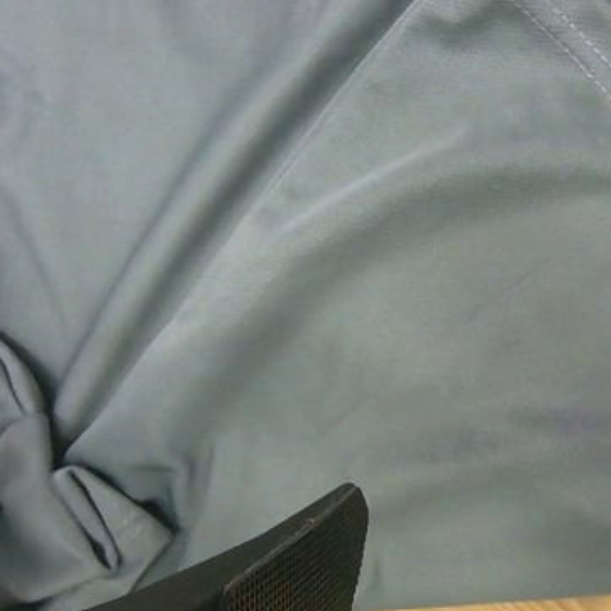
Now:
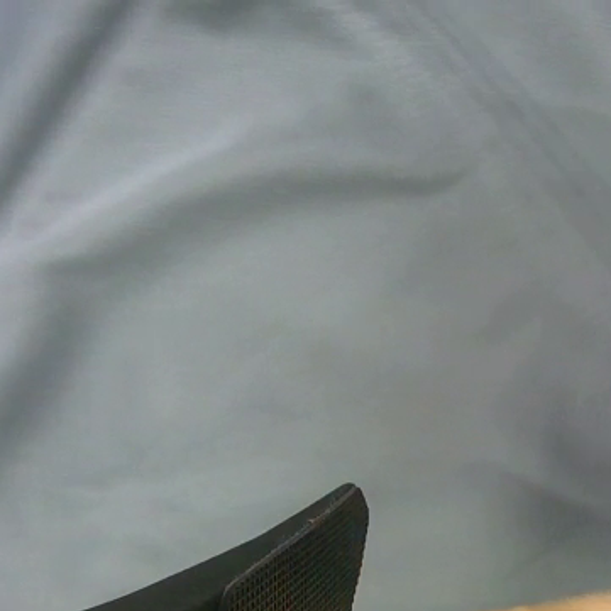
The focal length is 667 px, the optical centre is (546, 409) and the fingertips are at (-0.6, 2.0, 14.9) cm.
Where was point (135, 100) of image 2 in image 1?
[377, 108]
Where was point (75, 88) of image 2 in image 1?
[321, 98]
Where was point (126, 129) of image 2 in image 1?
[360, 135]
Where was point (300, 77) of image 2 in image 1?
[525, 87]
